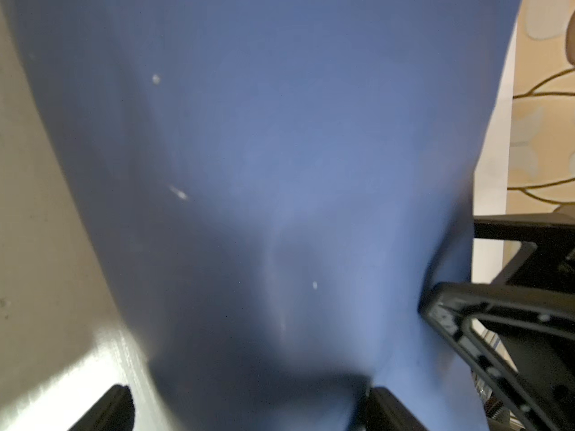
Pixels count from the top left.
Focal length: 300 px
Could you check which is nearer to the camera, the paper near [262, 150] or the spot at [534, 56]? Should be the paper near [262, 150].
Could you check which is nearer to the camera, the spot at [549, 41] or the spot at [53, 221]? Should be the spot at [53, 221].
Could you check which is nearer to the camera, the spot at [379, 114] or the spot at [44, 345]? Should be the spot at [379, 114].
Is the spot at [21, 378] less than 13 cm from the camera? yes
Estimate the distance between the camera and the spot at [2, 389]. I'd say 8.1 cm.
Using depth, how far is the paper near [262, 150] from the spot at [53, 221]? About 8.1 cm, straight-line.
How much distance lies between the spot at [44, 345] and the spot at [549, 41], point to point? About 68.9 cm.
